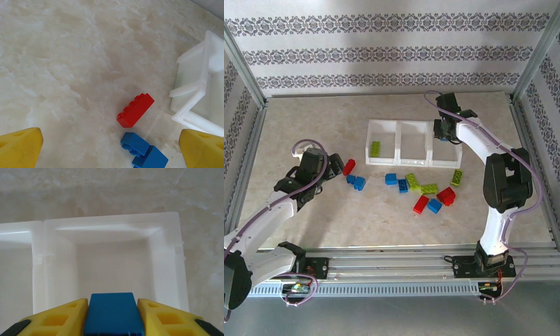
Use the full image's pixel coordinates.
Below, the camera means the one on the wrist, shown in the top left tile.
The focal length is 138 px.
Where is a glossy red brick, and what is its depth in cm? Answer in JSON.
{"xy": [136, 110], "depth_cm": 21.9}
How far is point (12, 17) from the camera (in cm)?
23.6
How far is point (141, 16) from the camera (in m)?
0.334
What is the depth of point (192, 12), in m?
0.404
